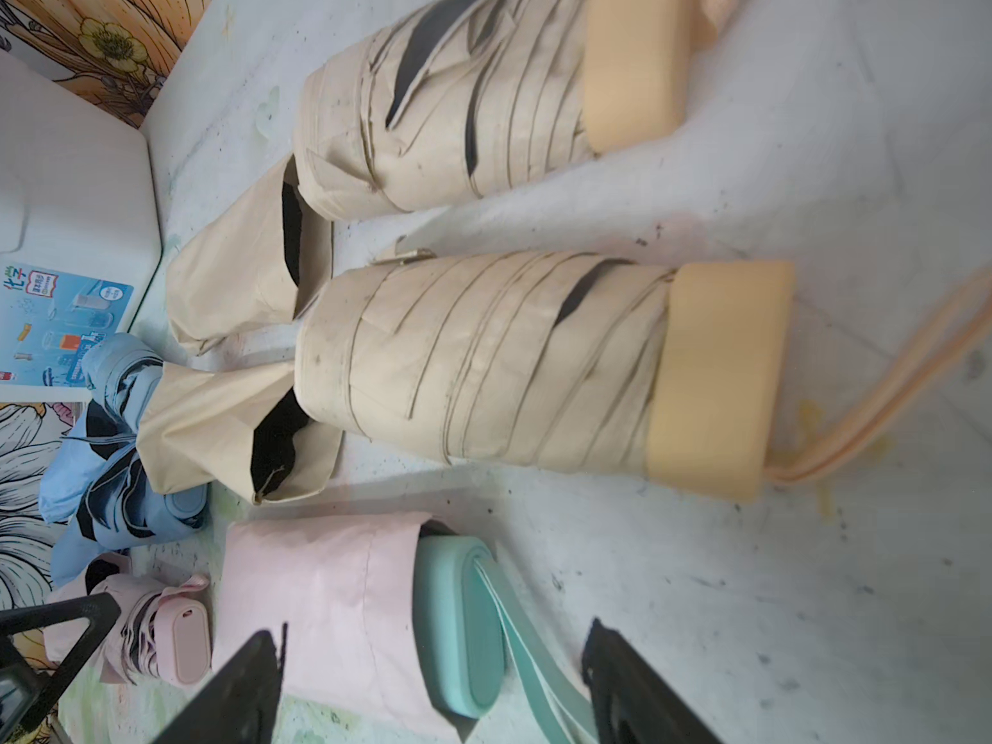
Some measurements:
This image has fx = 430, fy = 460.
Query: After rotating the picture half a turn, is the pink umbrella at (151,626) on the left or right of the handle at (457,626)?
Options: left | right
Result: right
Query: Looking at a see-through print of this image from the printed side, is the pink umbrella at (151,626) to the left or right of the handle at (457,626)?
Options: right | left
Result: left
